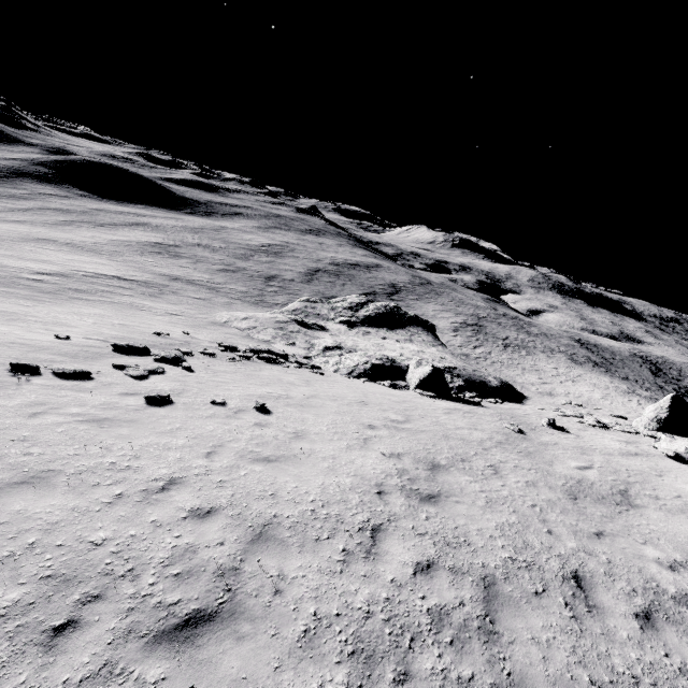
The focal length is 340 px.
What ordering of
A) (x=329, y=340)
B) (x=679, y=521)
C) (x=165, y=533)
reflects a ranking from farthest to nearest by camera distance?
(x=329, y=340), (x=679, y=521), (x=165, y=533)

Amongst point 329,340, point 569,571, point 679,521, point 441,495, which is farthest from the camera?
point 329,340

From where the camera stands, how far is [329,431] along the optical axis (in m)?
10.9

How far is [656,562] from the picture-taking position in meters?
7.93

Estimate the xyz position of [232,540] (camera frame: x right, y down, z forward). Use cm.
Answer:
(-188, 331, 580)

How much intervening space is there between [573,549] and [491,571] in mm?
2611

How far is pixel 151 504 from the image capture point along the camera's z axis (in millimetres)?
6062

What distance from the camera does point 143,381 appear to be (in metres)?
11.8

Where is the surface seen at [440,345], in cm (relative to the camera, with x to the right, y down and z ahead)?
(1122, 19, 4012)

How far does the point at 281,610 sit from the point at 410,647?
1.88 meters

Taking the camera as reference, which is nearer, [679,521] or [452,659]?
[452,659]

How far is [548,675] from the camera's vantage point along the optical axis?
4922mm

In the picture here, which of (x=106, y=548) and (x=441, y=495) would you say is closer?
(x=106, y=548)

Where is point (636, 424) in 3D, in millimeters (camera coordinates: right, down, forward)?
(18109, 4951, 21266)

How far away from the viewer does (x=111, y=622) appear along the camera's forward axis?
13.7 feet

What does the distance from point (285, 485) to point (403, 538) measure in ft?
8.78

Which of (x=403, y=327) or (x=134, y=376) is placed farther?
(x=403, y=327)

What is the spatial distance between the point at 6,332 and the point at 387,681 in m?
17.5

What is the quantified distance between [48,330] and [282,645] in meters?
17.3

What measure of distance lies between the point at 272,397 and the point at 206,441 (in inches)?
175

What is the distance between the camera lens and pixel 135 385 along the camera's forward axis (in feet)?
36.7

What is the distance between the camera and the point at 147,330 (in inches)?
809

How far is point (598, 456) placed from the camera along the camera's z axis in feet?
44.9
